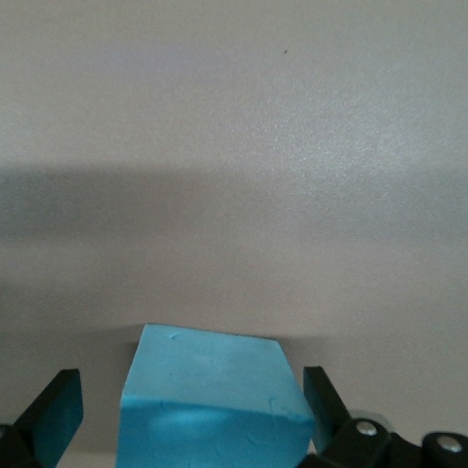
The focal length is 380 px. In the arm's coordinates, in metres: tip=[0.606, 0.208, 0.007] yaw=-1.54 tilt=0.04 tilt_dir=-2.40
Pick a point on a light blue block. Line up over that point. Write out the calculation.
Light blue block: pixel (213, 400)
Going straight down, the gripper lands at: (193, 372)
Error right in the image ≈ 0.007 m
Error up in the image ≈ 0.012 m (as if seen from straight overhead; perspective puts the point's pixel below the landing spot)
Image right, in the arm's axes = (cos(yaw), sin(yaw)) = (cos(-1.54), sin(-1.54)) = (0.031, -1.000)
Image up, in the arm's axes = (-sin(yaw), cos(yaw)) = (1.000, 0.031)
Move = error right × image right + error up × image up = 0.007 × (0.031, -1.000) + 0.012 × (1.000, 0.031) = (0.012, -0.007) m
Goal = tip + move = (0.606, 0.208) + (0.012, -0.007) = (0.618, 0.201) m
Length of the move = √(0.012² + (-0.007)²) = 0.014 m
Already lined up (within 0.02 m)? 0.014 < 0.02, so yes
